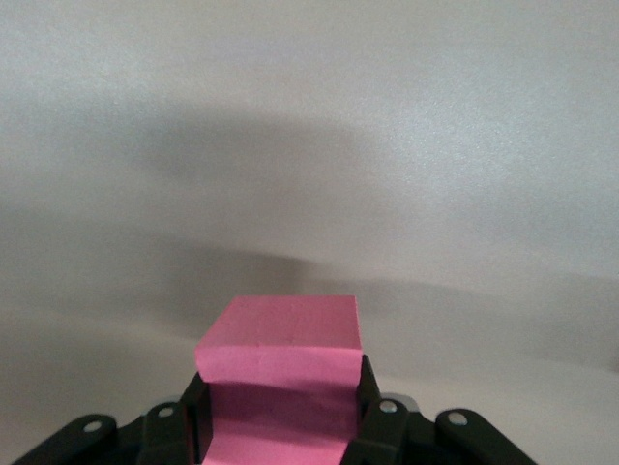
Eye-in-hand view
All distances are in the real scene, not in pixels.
what is distance between point 458,177 and point 545,159
=> Approximately 50 mm.
In this photo, does point 89,267 lie less than 100 mm from the point the shot was taken from? Reply YES or NO.
=> NO.
How far back is point 83,290 relative to point 458,177, as seen by the camera?
=> Approximately 35 mm.
Now find how far point 89,267 is from point 359,82.
=> Approximately 211 mm.
Checking: how far is point 545,159 from my camera right now?
=> Approximately 213 mm.
